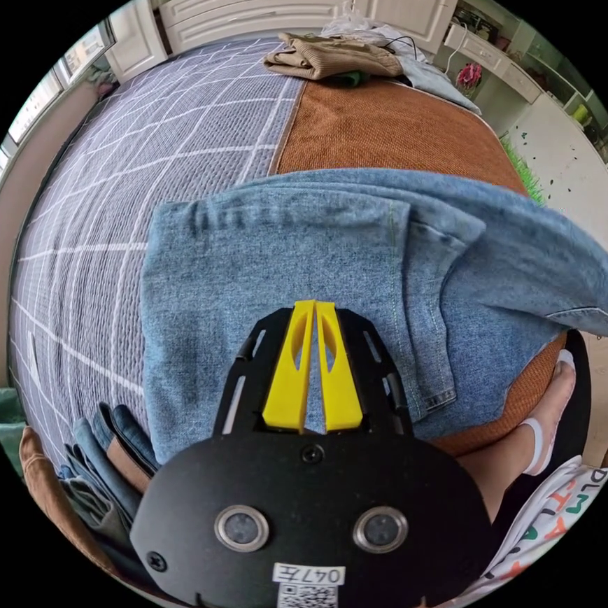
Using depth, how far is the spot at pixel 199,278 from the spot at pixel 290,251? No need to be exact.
Straight line: 22 centimetres.
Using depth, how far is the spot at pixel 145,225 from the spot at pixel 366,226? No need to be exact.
Straight line: 67 centimetres.
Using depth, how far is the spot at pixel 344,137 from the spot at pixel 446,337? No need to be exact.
Straight line: 72 centimetres.
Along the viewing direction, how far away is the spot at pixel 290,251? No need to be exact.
I'd say 43 centimetres.
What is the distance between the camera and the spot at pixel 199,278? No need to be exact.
Looks like 42 centimetres.
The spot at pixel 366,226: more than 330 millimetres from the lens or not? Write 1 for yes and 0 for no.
1
